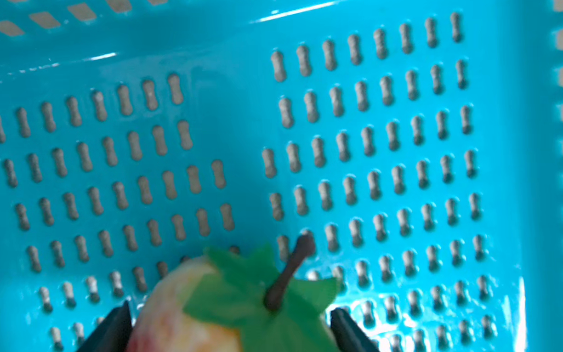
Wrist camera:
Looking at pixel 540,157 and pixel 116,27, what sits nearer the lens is pixel 116,27.
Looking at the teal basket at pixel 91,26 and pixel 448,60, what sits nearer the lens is the teal basket at pixel 91,26.
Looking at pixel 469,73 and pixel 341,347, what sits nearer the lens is pixel 341,347.
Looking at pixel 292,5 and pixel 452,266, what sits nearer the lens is pixel 292,5.
